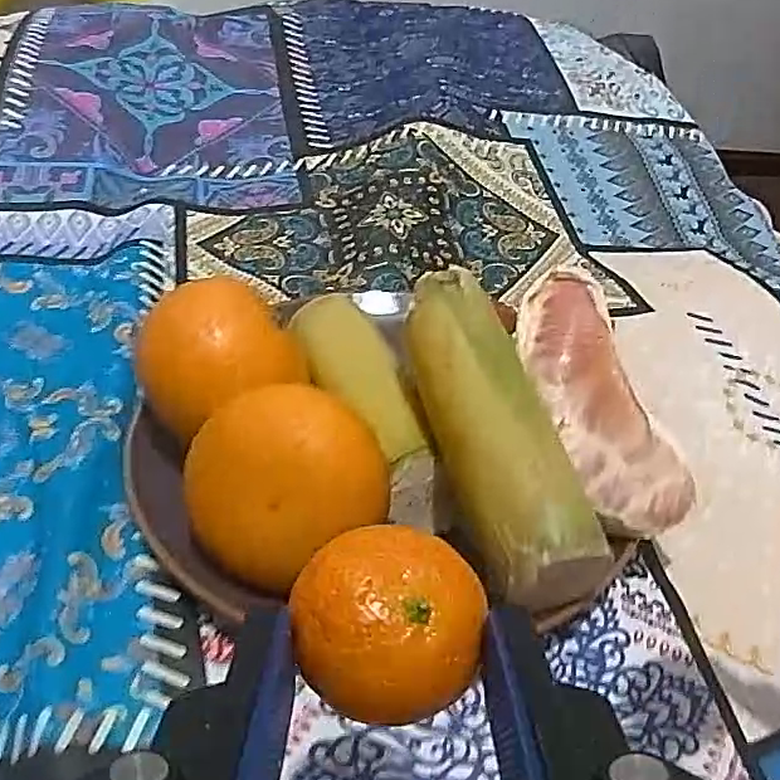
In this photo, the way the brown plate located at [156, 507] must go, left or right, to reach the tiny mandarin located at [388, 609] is right.
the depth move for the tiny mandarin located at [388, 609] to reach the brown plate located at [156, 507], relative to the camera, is farther
